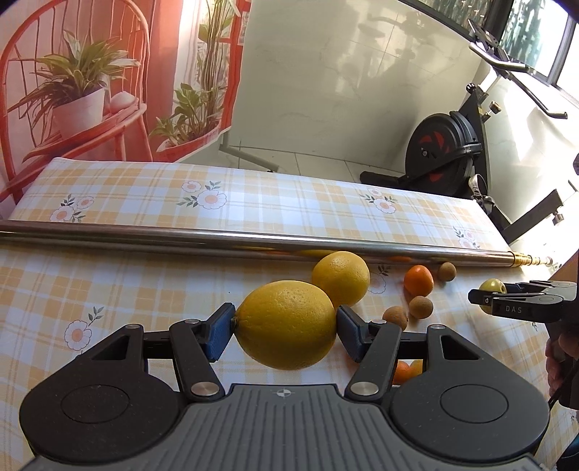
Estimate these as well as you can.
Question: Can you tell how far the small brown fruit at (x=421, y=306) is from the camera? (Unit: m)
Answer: 0.271 m

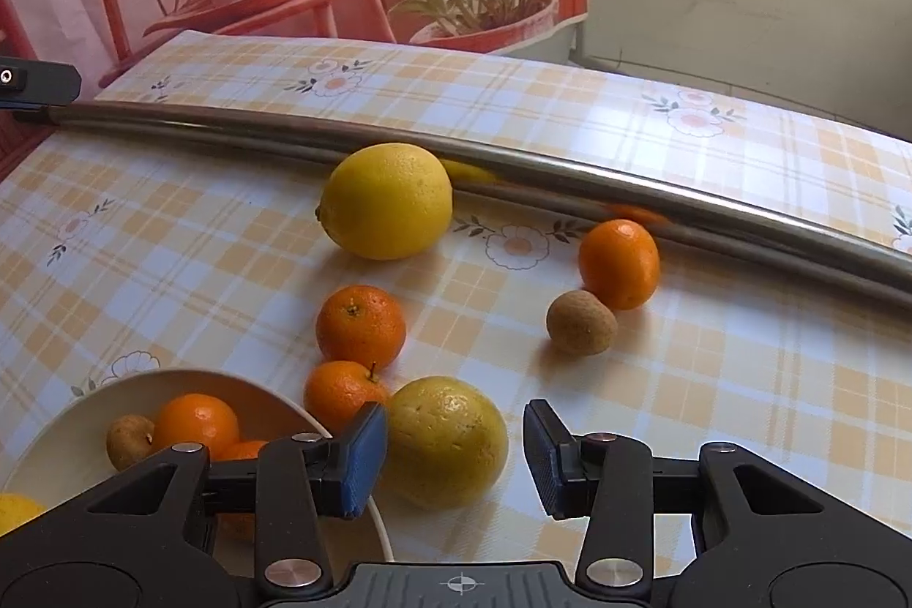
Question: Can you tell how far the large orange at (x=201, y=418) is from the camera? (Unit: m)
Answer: 0.188 m

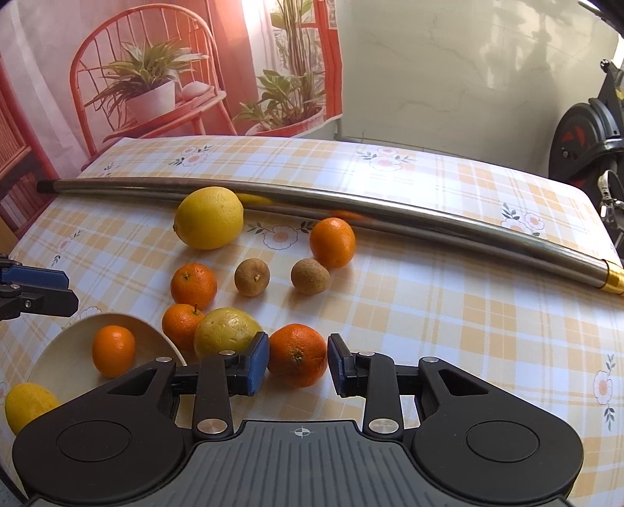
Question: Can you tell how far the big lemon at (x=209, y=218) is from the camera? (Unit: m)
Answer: 0.231 m

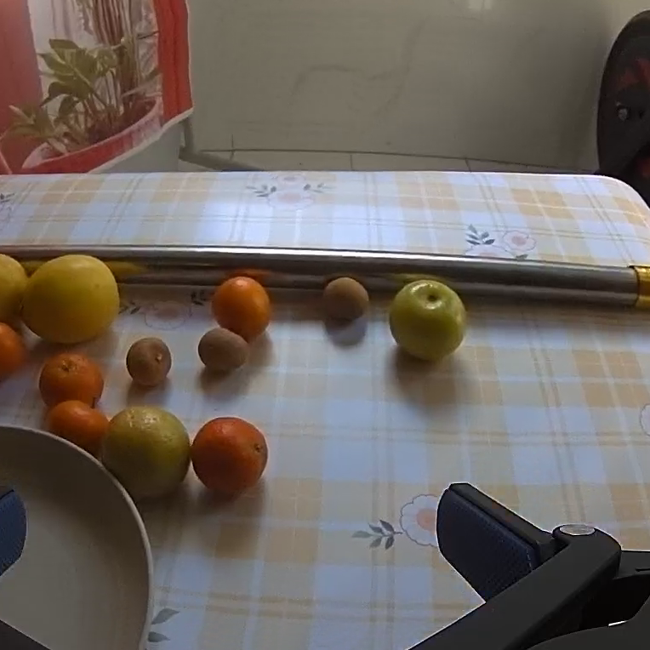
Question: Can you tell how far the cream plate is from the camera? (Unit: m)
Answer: 0.287 m

